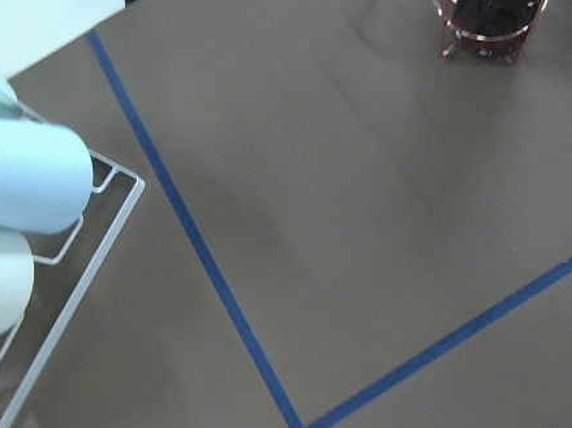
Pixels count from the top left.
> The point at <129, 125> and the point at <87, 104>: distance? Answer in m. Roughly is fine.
Roughly 0.05 meters in a straight line.
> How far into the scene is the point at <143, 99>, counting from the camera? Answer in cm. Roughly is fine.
Depth: 57 centimeters.
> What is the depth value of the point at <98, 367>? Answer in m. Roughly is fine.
About 0.50 meters.
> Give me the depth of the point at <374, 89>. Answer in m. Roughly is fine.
About 0.52 meters from the camera.
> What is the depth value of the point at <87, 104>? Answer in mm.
Depth: 580 millimeters.
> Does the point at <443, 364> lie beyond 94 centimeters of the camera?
No
